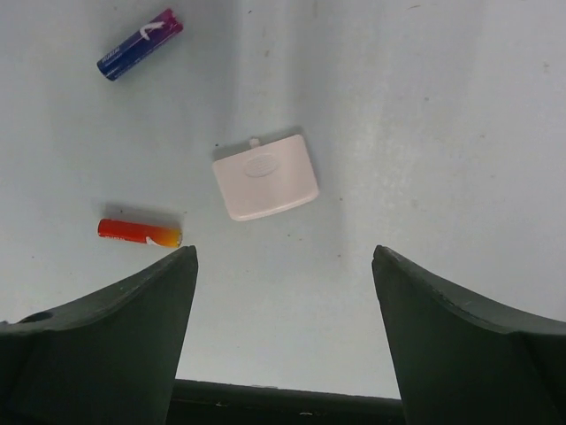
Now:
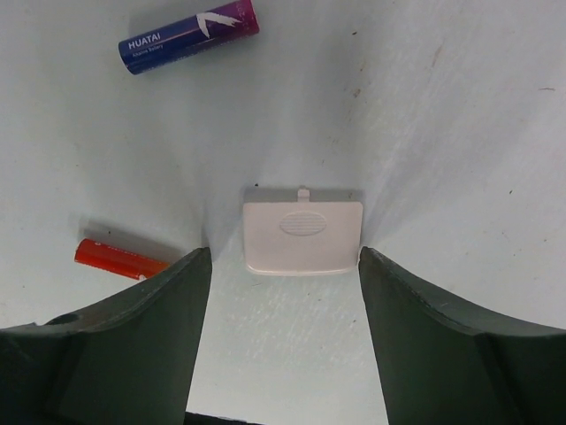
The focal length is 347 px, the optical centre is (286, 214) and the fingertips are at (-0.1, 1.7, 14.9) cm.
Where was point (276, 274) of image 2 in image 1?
[255, 216]
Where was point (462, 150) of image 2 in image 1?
[367, 74]
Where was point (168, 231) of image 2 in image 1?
[164, 200]
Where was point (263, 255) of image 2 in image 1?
[240, 202]
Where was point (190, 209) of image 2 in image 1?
[175, 177]
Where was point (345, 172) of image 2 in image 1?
[279, 115]
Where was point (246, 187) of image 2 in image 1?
[211, 149]
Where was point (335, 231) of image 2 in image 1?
[288, 164]
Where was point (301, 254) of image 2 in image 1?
[269, 193]
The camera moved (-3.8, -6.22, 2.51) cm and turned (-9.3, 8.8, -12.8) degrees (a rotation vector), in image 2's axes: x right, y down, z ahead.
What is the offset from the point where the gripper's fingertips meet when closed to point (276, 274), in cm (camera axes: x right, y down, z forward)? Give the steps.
Same point in image 1: (255, 216)
Lens distortion: small
Without the rotation = (255, 216) rotated by (9.3, -8.8, 12.8) degrees = (206, 146)
Parallax in y = 146 - 274 = -128 px
Pixels from centre = 146 - 214 = -68 px
Depth = (focal length · move down - pixels from centre · move ahead) / parallax = (347 · (-6.22) - (-68) · 2.51) / (-128) = (-2158.34 - (-170.68)) / (-128) = -1987.66 / (-128) = 15.5 cm
Right of the camera = (x - centre x) · depth / focal length = (276 - 286) · 15.5 / 347 = -0.4 cm
Down from the camera = (y - centre y) · depth / focal length = (274 - 214) · 15.5 / 347 = 2.7 cm
From the fingertips = (right, down, depth) - fingertips = (-0.4, 2.7, 15.5) - (-0.1, 1.7, 14.9) = (-0.3, 1.0, 0.6) cm
Would closing now pinch that exact spot? maybe
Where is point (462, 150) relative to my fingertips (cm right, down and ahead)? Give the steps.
Same point in image 1: (367, 74)
Lens distortion: small
Without the rotation = (367, 74) rotated by (9.3, -8.8, 12.8) degrees = (353, 27)
Parallax in y = 27 - 150 = -123 px
Pixels from centre = 27 - 214 = -187 px
Depth = (focal length · move down - pixels from centre · move ahead) / parallax = (347 · (-6.22) - (-187) · 2.51) / (-123) = (-2158.34 - (-469.37)) / (-123) = -1688.97 / (-123) = 13.7 cm
Right of the camera = (x - centre x) · depth / focal length = (462 - 286) · 13.7 / 347 = 6.9 cm
Down from the camera = (y - centre y) · depth / focal length = (150 - 214) · 13.7 / 347 = -2.5 cm
From the fingertips = (right, down, depth) - fingertips = (6.9, -2.5, 13.7) - (-0.1, 1.7, 14.9) = (7.0, -4.2, -1.2) cm
Would closing now pinch that exact spot? no
